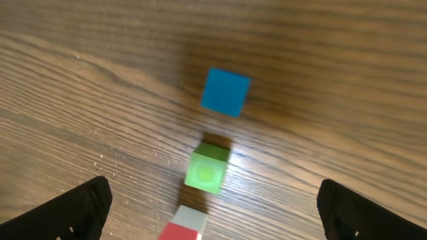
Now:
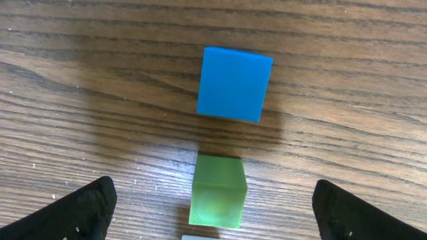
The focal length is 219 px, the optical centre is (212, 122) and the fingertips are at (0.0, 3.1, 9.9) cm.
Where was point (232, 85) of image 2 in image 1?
[223, 93]
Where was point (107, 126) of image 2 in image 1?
[146, 112]
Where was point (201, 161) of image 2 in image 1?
[202, 145]
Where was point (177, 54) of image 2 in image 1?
[197, 72]
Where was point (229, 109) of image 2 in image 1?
[219, 107]
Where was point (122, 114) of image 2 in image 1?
[157, 106]
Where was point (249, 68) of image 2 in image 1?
[235, 84]
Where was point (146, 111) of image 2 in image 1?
[173, 106]
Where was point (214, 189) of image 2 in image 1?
[205, 159]
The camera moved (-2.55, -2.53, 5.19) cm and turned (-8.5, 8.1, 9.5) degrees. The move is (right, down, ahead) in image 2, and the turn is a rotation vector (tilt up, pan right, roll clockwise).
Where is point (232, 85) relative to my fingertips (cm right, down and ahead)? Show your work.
Match in image 1: (223, 93)
Lens distortion: small
Corrected for the turn = (223, 93) rotated by (8.5, -8.1, -9.5) degrees = (184, 60)
Parallax in x = 184 - 232 = -48 px
Pixels from centre = 184 - 212 = -28 px
Depth = (focal length × move right - pixels from centre × move ahead) / parallax = (219 × (-2.55) - (-28) × 5.19) / (-48) = (-558.45 - (-145.32)) / (-48) = -413.13 / (-48) = 8.6 cm
Right of the camera = (x - centre x) × depth / focal length = (232 - 212) × 8.6 / 219 = 0.8 cm
Down from the camera = (y - centre y) × depth / focal length = (85 - 122) × 8.6 / 219 = -1.5 cm
Offset = (right, down, depth) - fingertips = (0.8, -1.5, 8.6) - (0.0, 3.1, 9.9) = (0.8, -4.6, -1.3) cm
Between the fingers? no
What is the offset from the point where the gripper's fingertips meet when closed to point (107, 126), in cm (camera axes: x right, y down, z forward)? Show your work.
Match in image 1: (146, 112)
Lens distortion: small
Corrected for the turn = (146, 112) rotated by (8.5, -8.1, -9.5) degrees = (106, 92)
Parallax in y = 92 - 126 = -34 px
Pixels from centre = 92 - 122 = -30 px
Depth = (focal length × move down - pixels from centre × move ahead) / parallax = (219 × (-2.53) - (-30) × 5.19) / (-34) = (-554.07 - (-155.7)) / (-34) = -398.37 / (-34) = 11.7 cm
Right of the camera = (x - centre x) × depth / focal length = (107 - 212) × 11.7 / 219 = -5.6 cm
Down from the camera = (y - centre y) × depth / focal length = (126 - 122) × 11.7 / 219 = 0.2 cm
Offset = (right, down, depth) - fingertips = (-5.6, 0.2, 11.7) - (0.0, 3.1, 9.9) = (-5.6, -2.9, 1.8) cm
Between the fingers? no
